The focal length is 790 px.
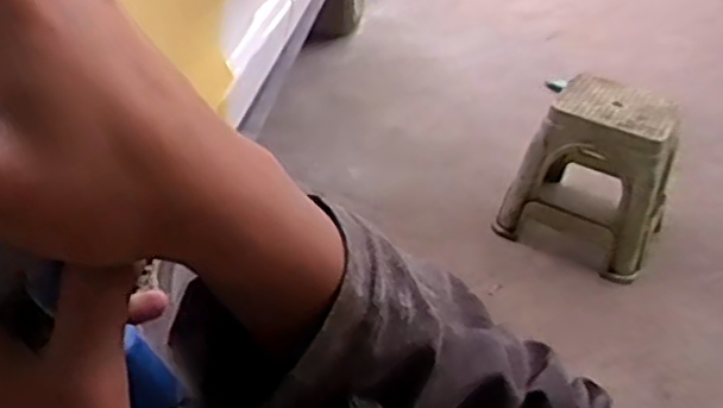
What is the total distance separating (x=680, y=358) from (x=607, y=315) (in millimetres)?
204

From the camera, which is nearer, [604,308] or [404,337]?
[404,337]

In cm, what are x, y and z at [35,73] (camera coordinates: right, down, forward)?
(-8.7, -3.5, 20.8)

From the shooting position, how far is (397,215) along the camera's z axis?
2131 millimetres

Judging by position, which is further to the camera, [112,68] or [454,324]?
[454,324]

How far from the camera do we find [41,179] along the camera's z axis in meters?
0.203

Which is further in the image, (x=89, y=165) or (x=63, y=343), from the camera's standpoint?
(x=63, y=343)

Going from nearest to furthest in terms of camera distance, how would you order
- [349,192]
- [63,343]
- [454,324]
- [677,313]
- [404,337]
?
[63,343] < [404,337] < [454,324] < [677,313] < [349,192]

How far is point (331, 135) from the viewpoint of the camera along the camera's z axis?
2.173 metres

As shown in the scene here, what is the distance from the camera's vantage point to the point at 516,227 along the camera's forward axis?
1781mm

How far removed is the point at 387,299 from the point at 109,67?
0.425ft

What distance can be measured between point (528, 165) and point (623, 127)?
0.703 ft

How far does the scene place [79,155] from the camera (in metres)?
0.208

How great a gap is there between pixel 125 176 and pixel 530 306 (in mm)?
1589

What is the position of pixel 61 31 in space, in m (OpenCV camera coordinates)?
(-0.081, -0.047, 0.212)

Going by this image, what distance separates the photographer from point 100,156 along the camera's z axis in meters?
0.211

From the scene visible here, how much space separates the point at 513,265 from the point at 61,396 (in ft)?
5.236

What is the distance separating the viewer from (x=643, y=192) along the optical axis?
5.632ft

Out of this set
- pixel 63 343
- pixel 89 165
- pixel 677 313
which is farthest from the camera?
pixel 677 313

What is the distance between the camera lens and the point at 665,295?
1745 mm

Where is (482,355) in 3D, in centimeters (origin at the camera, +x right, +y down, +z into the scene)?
(5.2, 6.5, 34.2)

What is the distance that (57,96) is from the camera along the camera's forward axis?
20.8 centimetres

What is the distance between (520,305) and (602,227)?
0.795 feet
